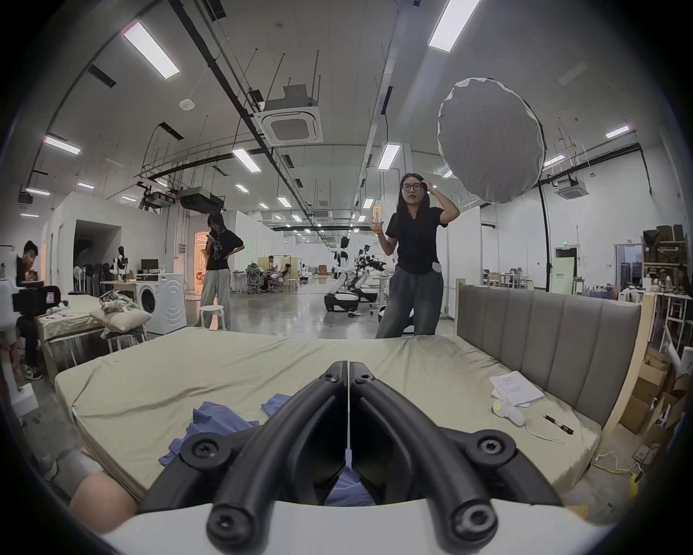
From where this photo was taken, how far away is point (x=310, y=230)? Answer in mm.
About 8584mm.
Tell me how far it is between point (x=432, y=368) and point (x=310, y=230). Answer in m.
About 8.371m.
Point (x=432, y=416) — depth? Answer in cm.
About 48.4cm.
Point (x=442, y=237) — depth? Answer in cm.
About 366.2cm.
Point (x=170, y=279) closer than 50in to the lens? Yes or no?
No.
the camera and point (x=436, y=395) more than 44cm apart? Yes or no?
Yes.
